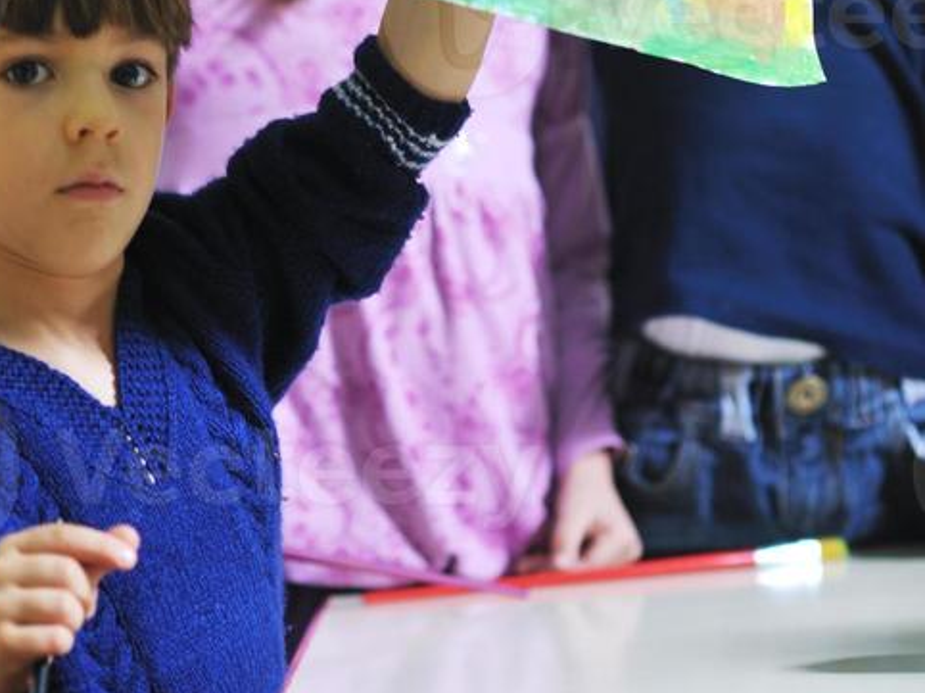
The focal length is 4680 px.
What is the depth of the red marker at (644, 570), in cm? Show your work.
Opposite edges: (368, 603), (848, 549)
Real size across the view ≈ 29.2 cm
Size in pixels = sqrt((848 - 368)^2 + (603 - 549)^2) = 483 px
Depth = focal length * real size / size in pixels = 4680 * 29.2 / 483 = 282.9 cm
